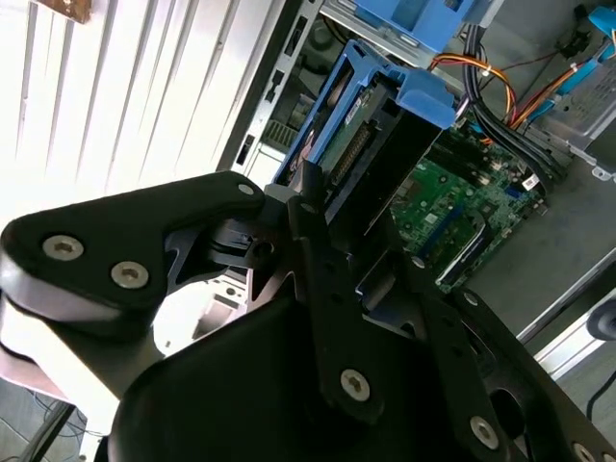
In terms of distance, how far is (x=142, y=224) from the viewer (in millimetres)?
82

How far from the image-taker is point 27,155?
0.495m

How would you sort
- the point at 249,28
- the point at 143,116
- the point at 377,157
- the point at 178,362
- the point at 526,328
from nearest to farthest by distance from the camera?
the point at 178,362
the point at 377,157
the point at 526,328
the point at 249,28
the point at 143,116

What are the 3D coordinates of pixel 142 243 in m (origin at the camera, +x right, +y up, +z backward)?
(-0.033, -0.003, -0.077)

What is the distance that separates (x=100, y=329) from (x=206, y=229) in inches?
1.64

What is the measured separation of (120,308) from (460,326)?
76 millimetres

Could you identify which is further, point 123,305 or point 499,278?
point 499,278

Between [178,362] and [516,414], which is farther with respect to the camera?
[516,414]

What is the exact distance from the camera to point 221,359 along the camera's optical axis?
6.6 cm

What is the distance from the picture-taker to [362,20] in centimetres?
25.6

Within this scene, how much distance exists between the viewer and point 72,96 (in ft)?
1.486

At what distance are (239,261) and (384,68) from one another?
0.302ft

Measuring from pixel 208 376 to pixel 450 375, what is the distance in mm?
48

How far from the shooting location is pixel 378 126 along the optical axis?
0.129 m

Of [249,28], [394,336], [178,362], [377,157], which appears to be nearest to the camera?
[178,362]

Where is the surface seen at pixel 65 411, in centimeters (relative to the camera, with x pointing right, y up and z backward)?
(-78.1, -59.3, -122.2)

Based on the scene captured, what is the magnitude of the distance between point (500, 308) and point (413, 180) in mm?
181

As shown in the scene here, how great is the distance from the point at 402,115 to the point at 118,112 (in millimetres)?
437

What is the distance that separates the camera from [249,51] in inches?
16.54

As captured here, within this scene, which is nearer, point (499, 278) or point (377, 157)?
point (377, 157)

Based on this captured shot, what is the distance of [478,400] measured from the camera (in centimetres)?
7.4

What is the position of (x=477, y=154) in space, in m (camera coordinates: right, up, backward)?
(0.198, 0.086, -0.439)

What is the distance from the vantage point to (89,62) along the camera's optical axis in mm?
432
